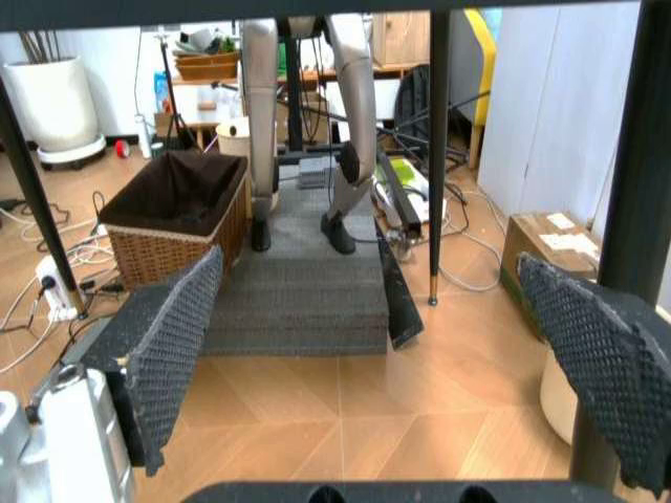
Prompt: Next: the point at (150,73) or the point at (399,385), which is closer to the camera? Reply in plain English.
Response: The point at (399,385) is the nearer one.

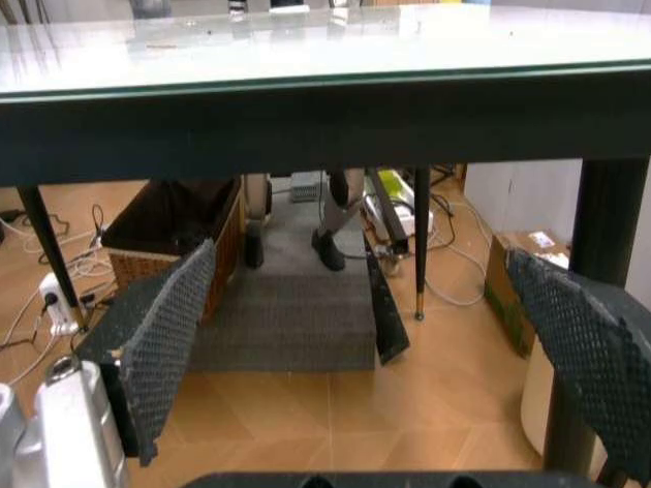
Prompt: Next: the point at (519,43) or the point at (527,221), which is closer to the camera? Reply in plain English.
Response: The point at (519,43) is the nearer one.

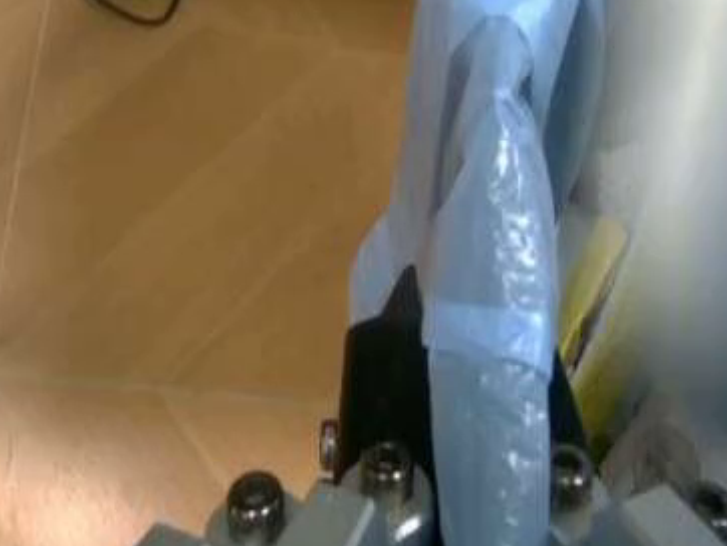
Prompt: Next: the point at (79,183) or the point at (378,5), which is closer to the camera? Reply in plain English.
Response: The point at (79,183) is the nearer one.

